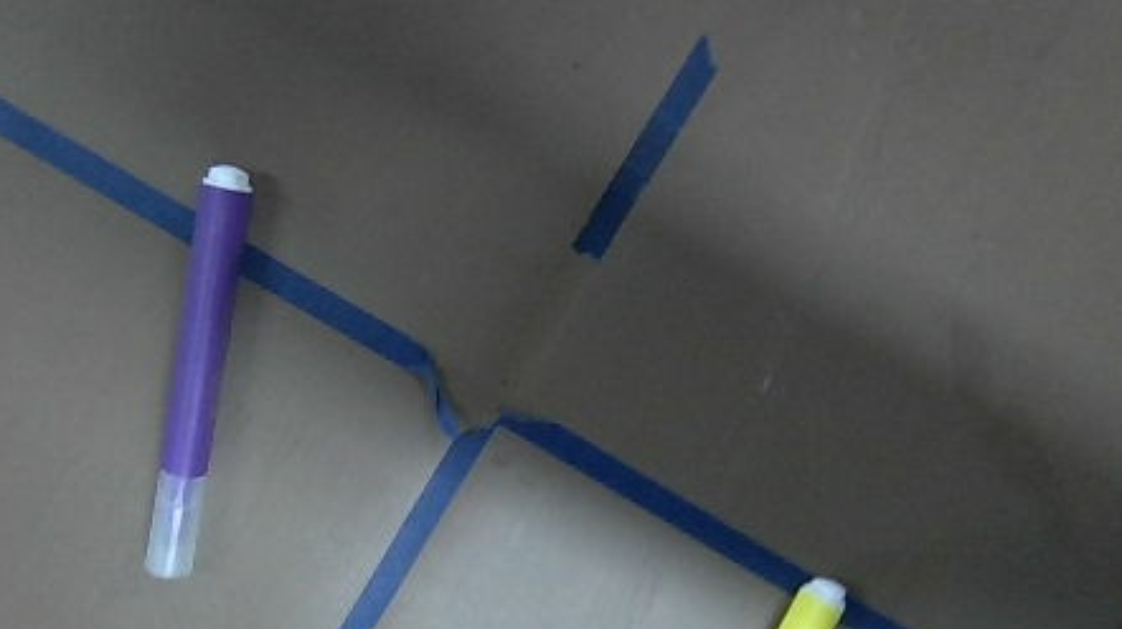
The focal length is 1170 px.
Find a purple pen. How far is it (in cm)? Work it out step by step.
Location: (224, 196)
Edge pixels: (164, 577), (230, 167)
Apparent span = √((230 - 164)² + (577 - 167)²) = 415 px
Real span ≈ 13.5 cm
Depth = focal length · real span / apparent span = 1170 · 13.5 / 415 = 38.1 cm
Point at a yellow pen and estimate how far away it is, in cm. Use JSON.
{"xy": [811, 620], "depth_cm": 39.3}
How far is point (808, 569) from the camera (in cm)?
39.7
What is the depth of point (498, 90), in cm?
34.9
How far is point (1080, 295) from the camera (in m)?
0.37
